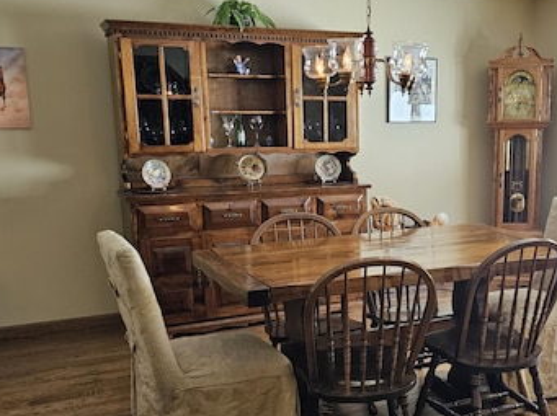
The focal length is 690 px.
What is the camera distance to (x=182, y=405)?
2639 millimetres

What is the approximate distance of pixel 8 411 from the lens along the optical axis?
140 inches

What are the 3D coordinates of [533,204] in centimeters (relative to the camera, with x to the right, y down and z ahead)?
(211, -3, 552)

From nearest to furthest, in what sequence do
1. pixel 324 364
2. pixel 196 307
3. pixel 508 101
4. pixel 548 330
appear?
pixel 324 364 → pixel 548 330 → pixel 196 307 → pixel 508 101

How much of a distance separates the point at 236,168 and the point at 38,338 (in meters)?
1.79

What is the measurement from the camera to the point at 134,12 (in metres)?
4.94

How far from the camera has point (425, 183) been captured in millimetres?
5779

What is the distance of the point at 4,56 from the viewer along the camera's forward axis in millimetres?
4710

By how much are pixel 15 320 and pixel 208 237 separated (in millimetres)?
1443

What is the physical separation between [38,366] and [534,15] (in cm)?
484

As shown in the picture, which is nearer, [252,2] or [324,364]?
[324,364]

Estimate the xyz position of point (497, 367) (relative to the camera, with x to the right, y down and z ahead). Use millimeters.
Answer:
(877, 642, 2648)

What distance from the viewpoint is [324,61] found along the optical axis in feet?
10.5

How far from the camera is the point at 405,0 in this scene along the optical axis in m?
5.54

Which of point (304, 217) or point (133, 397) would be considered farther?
point (304, 217)

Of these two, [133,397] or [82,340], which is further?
[82,340]

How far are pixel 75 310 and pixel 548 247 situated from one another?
350 cm

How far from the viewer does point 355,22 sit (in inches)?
214

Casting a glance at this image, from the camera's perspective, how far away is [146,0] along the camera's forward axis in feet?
16.3

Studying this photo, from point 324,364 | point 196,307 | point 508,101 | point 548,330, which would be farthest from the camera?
point 508,101

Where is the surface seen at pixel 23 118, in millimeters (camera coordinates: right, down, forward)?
(-1636, -574, 4773)

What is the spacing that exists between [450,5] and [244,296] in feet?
13.2

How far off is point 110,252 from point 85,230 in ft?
8.09
